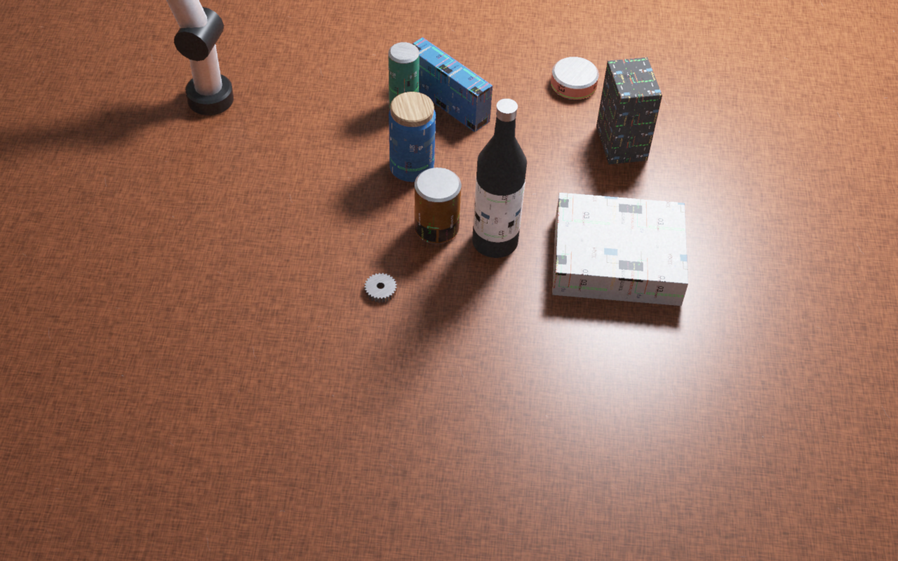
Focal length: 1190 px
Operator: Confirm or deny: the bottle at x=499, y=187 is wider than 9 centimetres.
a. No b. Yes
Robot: a
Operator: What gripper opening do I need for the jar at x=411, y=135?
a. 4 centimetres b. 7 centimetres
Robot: b
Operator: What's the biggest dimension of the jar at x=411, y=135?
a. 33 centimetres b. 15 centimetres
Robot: b
